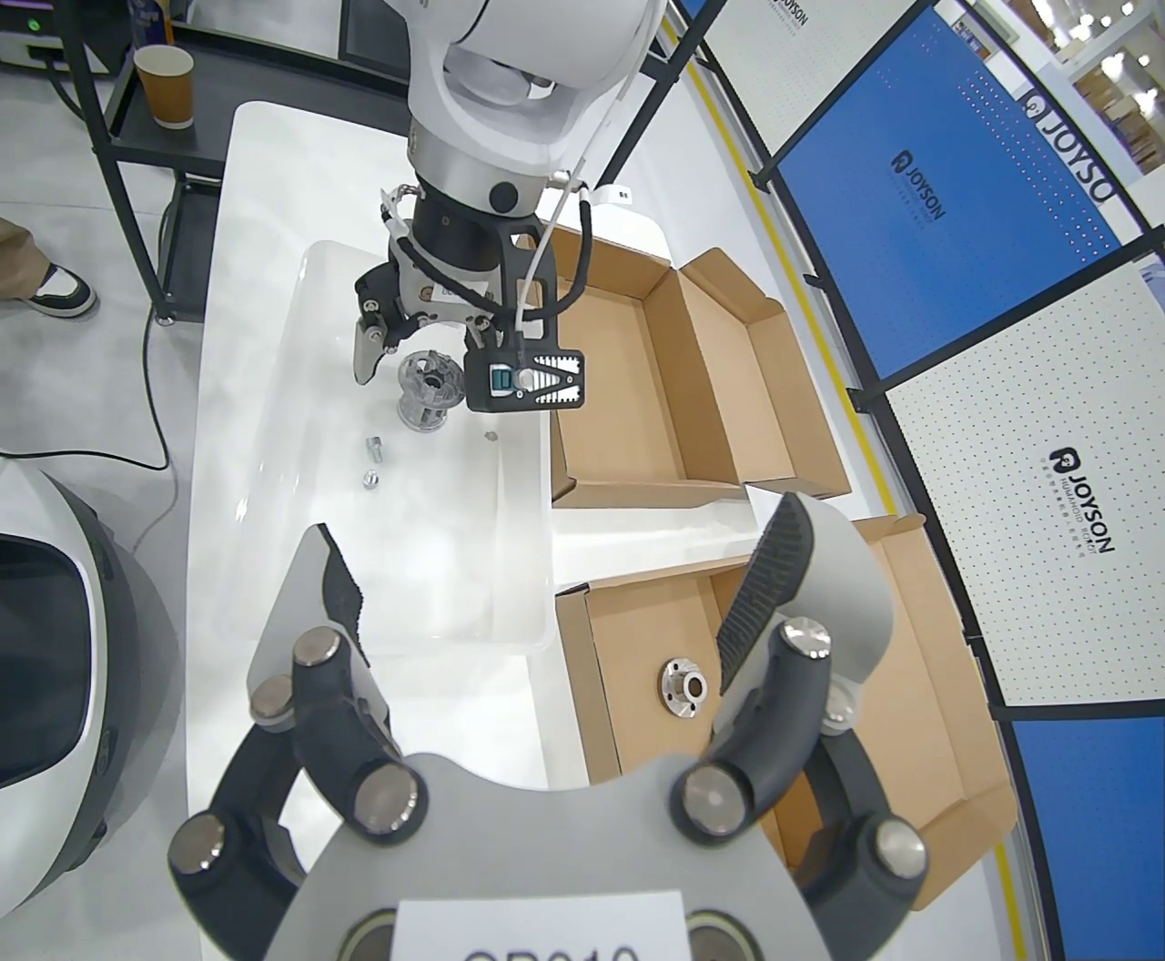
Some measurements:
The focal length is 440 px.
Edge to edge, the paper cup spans 6.8 centimetres.
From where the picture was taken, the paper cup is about 56.6 centimetres away.
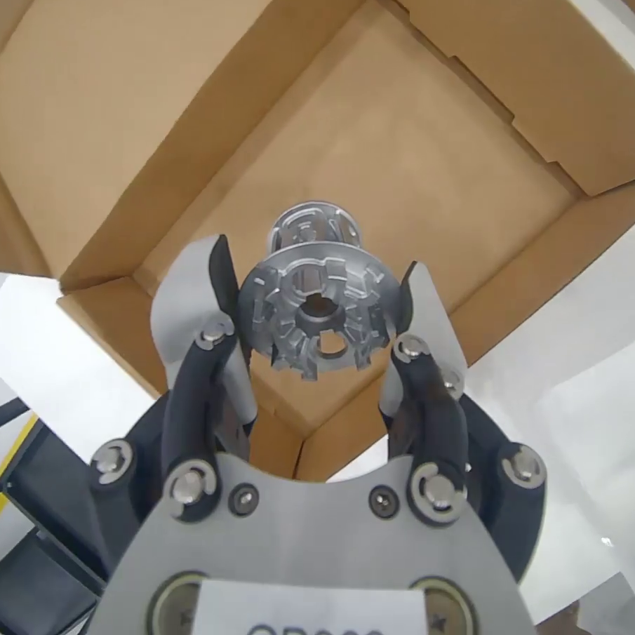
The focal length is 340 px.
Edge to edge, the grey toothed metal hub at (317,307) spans 5.4 centimetres.
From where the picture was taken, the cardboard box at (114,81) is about 21.7 centimetres away.
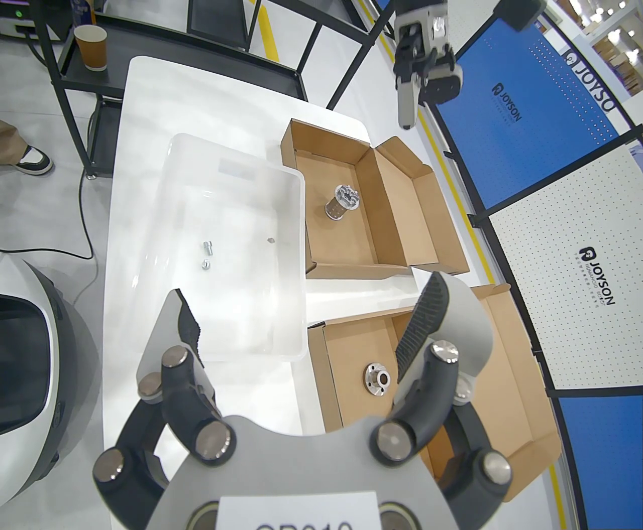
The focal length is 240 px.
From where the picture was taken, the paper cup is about 56.7 centimetres away.
